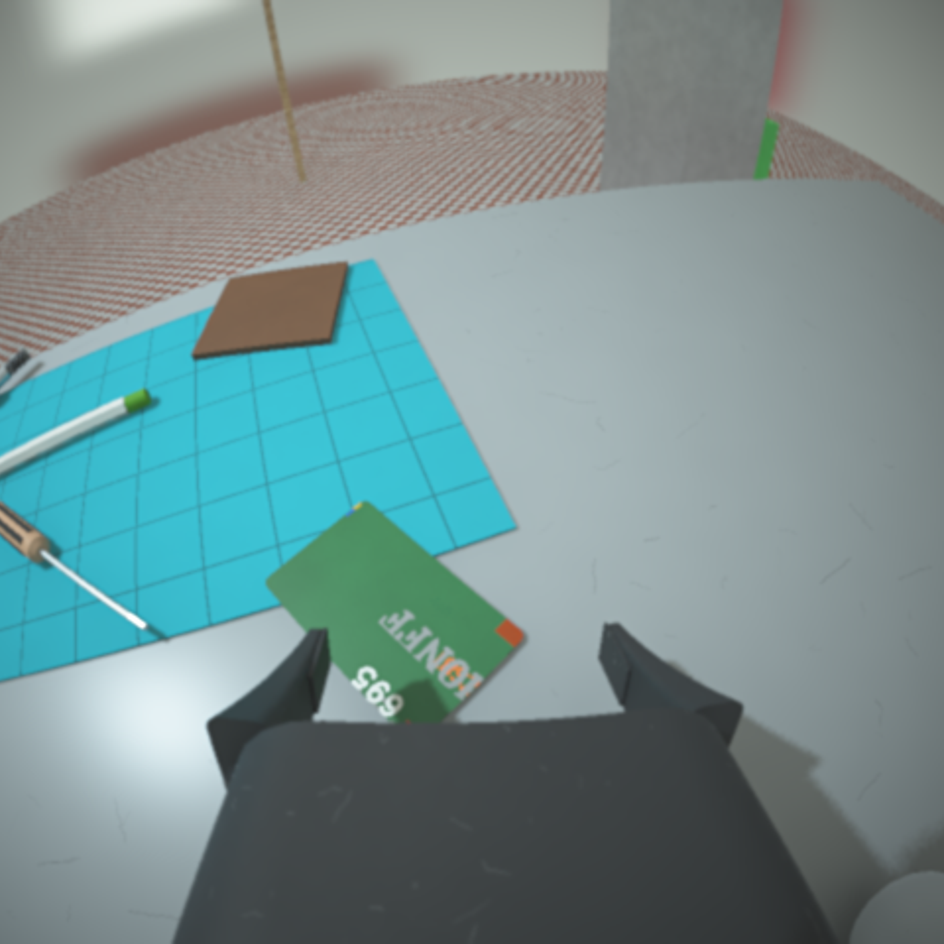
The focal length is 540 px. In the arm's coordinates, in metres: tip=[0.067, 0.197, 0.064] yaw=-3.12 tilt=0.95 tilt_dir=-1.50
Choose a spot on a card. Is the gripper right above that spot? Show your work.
Card: pixel (394, 616)
Where the gripper would land if lowered straight down: (469, 672)
Offset right in the picture: about -0.026 m
Offset up in the picture: about 0.023 m
Picture right, in the arm's axes = (cos(yaw), sin(yaw)) = (cos(-3.12), sin(-3.12)) = (-1.000, -0.022)
Picture up, in the arm's axes = (-sin(yaw), cos(yaw)) = (0.022, -1.000)
Move = offset right * picture right + offset up * picture up = -0.026 * (-1.000, -0.022) + 0.023 * (0.022, -1.000) = (0.027, -0.022) m
Goal = tip + move = (0.067, 0.197) + (0.027, -0.022) = (0.094, 0.175) m
Length of the move = sqrt(0.027^2 + (-0.022)^2) = 0.035 m
Lined up (within 0.02 m)? 0.035 >= 0.02, so no
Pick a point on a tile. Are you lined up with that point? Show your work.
Tile: pixel (274, 311)
Where the gripper would land if lowered straight down: (469, 672)
Offset right in the picture: about -0.105 m
Offset up in the picture: about 0.212 m
Picture right, in the arm's axes = (cos(yaw), sin(yaw)) = (cos(-3.12), sin(-3.12)) = (-1.000, -0.022)
Picture up, in the arm's axes = (-sin(yaw), cos(yaw)) = (0.022, -1.000)
Move = offset right * picture right + offset up * picture up = -0.105 * (-1.000, -0.022) + 0.212 * (0.022, -1.000) = (0.110, -0.210) m
Goal = tip + move = (0.067, 0.197) + (0.110, -0.210) = (0.177, -0.013) m
Length of the move = sqrt(0.110^2 + (-0.210)^2) = 0.237 m
Lined up (within 0.02 m)? 0.237 >= 0.02, so no
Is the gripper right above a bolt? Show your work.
Bolt: pixel (0, 376)
Where the gripper would land if lowered straight down: (469, 672)
Offset right in the picture: about -0.315 m
Offset up in the picture: about 0.184 m
Picture right, in the arm's axes = (cos(yaw), sin(yaw)) = (cos(-3.12), sin(-3.12)) = (-1.000, -0.022)
Picture up, in the arm's axes = (-sin(yaw), cos(yaw)) = (0.022, -1.000)
Move = offset right * picture right + offset up * picture up = -0.315 * (-1.000, -0.022) + 0.184 * (0.022, -1.000) = (0.319, -0.177) m
Goal = tip + move = (0.067, 0.197) + (0.319, -0.177) = (0.386, 0.020) m
Length of the move = sqrt(0.319^2 + (-0.177)^2) = 0.365 m
Lined up (within 0.02 m)? 0.365 >= 0.02, so no
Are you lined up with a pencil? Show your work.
Pencil: pixel (61, 437)
Where the gripper would land if lowered straight down: (469, 672)
Offset right in the picture: about -0.219 m
Offset up in the picture: about 0.122 m
Picture right, in the arm's axes = (cos(yaw), sin(yaw)) = (cos(-3.12), sin(-3.12)) = (-1.000, -0.022)
Picture up, in the arm's axes = (-sin(yaw), cos(yaw)) = (0.022, -1.000)
Move = offset right * picture right + offset up * picture up = -0.219 * (-1.000, -0.022) + 0.122 * (0.022, -1.000) = (0.222, -0.117) m
Goal = tip + move = (0.067, 0.197) + (0.222, -0.117) = (0.289, 0.080) m
Length of the move = sqrt(0.222^2 + (-0.117)^2) = 0.251 m
Lined up (within 0.02 m)? 0.251 >= 0.02, so no
